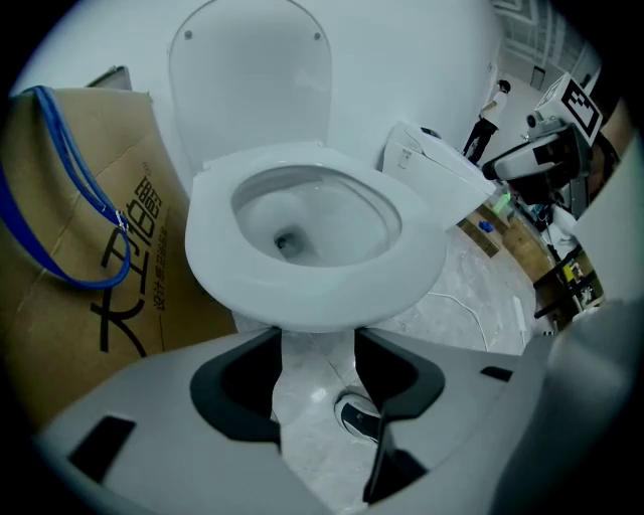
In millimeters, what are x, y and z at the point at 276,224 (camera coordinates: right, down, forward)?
(-129, -93, 431)

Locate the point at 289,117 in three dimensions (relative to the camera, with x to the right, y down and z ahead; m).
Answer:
(-0.076, -0.343, 0.293)

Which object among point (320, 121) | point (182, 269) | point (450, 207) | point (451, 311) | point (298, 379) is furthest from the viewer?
point (450, 207)

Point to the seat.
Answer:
(322, 296)

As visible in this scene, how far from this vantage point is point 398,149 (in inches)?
27.71

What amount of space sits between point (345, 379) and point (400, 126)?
4.060ft

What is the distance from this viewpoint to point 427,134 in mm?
574

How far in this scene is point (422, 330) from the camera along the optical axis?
511mm

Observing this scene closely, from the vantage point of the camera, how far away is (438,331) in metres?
0.509

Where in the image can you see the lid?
(251, 90)

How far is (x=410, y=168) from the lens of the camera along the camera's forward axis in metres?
0.705

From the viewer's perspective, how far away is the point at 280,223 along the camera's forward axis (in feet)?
1.446

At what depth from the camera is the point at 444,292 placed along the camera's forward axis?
1.995 ft

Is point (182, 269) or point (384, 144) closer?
point (182, 269)

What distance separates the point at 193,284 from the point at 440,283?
0.967 metres

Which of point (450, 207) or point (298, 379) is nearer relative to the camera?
point (298, 379)

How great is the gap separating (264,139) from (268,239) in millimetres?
264

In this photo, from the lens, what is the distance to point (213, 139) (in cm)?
24.1

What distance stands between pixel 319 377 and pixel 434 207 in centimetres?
98.3
